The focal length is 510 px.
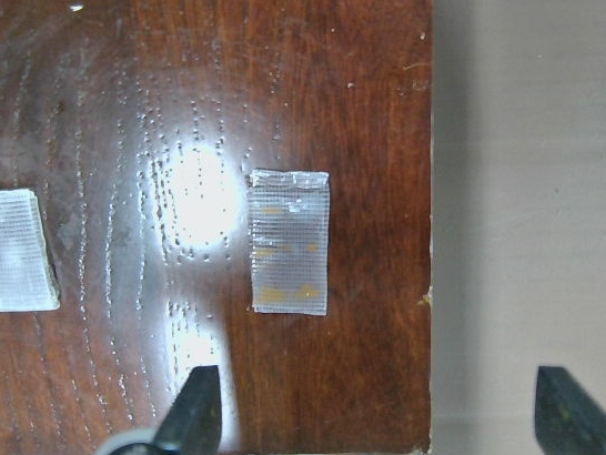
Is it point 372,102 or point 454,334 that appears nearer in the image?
point 372,102

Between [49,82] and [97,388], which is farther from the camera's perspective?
[97,388]

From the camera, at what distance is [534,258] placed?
0.371m

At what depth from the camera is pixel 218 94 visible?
18.3cm

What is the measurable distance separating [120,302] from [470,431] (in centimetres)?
31.6

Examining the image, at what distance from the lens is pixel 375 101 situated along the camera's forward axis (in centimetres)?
17.9

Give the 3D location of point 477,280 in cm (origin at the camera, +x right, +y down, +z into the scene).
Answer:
(13.0, 3.9, 37.7)

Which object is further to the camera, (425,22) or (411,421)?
(411,421)

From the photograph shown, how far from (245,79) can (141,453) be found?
0.405 feet

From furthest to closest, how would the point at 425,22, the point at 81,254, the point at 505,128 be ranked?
the point at 505,128 > the point at 81,254 > the point at 425,22

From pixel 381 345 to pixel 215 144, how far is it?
100mm

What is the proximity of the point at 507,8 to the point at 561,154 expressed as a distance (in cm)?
10.7

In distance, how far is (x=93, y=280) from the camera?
0.672 feet

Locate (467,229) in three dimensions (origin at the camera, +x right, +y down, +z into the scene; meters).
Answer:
(0.120, 0.001, 0.369)

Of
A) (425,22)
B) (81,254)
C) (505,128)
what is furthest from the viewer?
(505,128)

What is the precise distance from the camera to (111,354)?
0.697ft

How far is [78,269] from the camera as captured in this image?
0.204m

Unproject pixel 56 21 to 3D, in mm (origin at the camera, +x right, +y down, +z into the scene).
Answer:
(-86, -72, 180)

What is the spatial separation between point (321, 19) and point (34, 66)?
103 mm

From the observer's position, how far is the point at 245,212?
7.61 inches

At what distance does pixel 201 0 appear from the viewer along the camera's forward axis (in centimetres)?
17.5

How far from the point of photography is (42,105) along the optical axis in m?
0.189

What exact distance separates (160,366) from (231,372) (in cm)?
2.9
